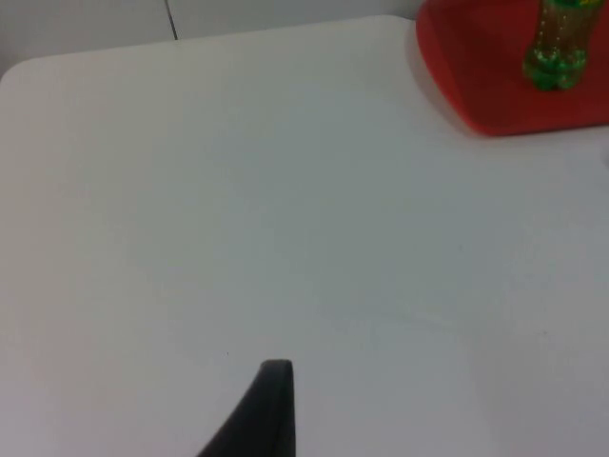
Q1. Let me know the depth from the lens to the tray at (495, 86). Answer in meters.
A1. 0.631

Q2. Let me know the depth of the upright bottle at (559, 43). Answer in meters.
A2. 0.576

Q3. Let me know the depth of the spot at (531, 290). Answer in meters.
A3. 0.467

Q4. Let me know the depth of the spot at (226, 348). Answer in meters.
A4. 0.450

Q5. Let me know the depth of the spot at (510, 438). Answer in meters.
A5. 0.394

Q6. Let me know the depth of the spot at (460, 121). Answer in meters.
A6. 0.605

